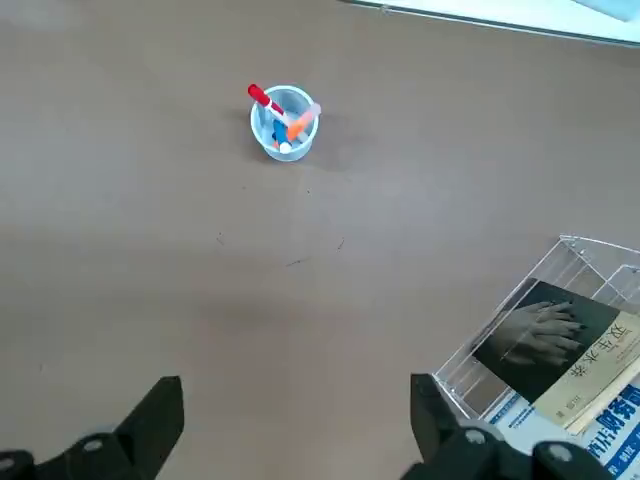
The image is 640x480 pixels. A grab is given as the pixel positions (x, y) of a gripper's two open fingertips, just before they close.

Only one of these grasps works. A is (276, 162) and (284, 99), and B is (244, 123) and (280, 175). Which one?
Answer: A

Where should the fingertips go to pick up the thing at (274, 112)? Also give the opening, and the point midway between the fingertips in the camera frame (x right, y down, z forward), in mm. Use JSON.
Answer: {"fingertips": [[274, 162], [288, 100]], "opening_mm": 86, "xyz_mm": [-54, -149, 523]}

